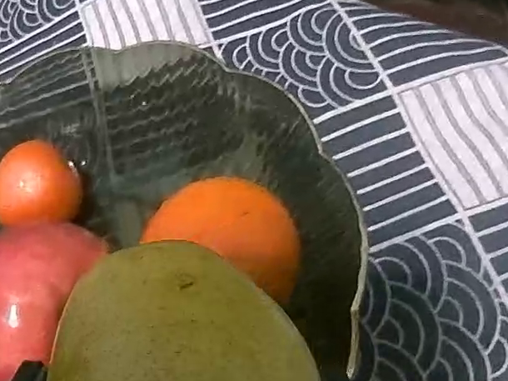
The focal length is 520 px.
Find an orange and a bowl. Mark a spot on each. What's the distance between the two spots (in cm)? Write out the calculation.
Orange: at (236, 218), depth ≈ 16.4 cm
Bowl: at (148, 120), depth ≈ 26.6 cm
Gap across the image ≈ 6.7 cm
Depth gap = 26.6 - 16.4 = 10.2 cm
Straight-line distance = √(gap across the image² + depth gap²) = √(6.7² + 10.2²) = 12.2 cm
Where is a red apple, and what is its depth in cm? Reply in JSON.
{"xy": [18, 282], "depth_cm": 16.6}
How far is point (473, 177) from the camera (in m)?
0.195
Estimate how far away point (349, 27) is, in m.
0.244
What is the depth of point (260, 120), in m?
0.216
